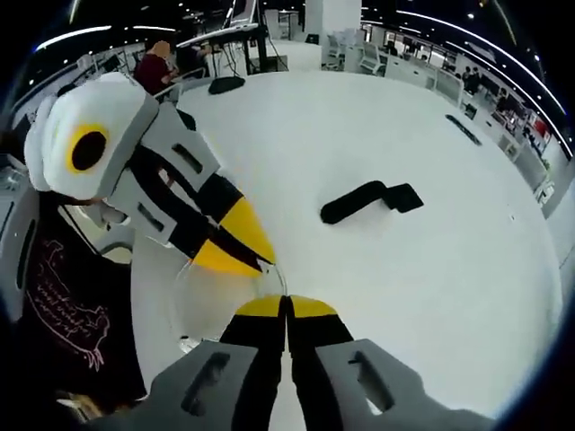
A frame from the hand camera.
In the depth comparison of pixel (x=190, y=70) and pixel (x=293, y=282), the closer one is pixel (x=293, y=282).
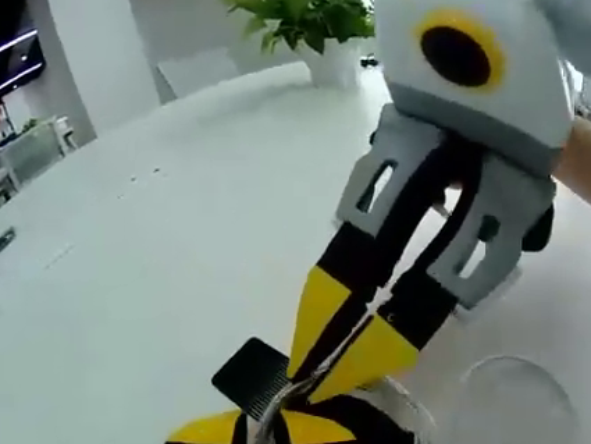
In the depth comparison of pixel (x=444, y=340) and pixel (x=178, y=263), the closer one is pixel (x=444, y=340).
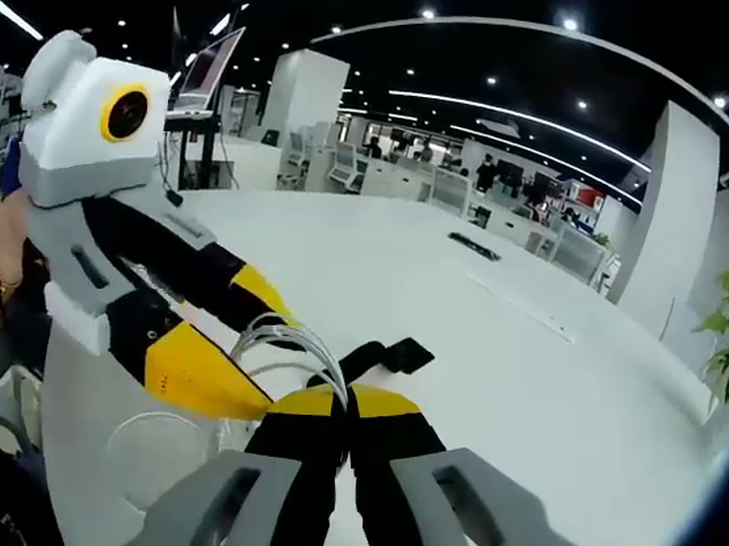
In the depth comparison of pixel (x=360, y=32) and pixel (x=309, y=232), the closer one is pixel (x=309, y=232).
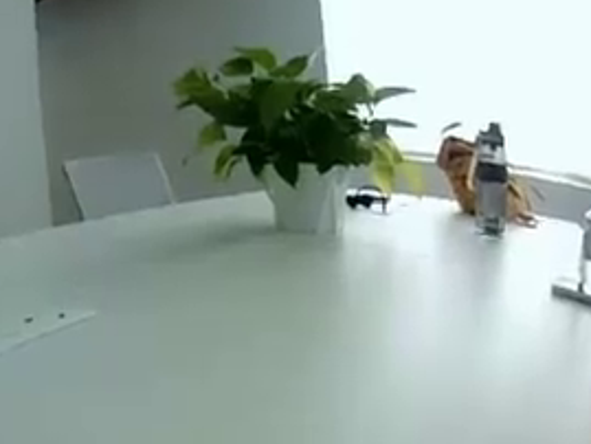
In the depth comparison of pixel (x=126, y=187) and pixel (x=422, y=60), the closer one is pixel (x=126, y=187).
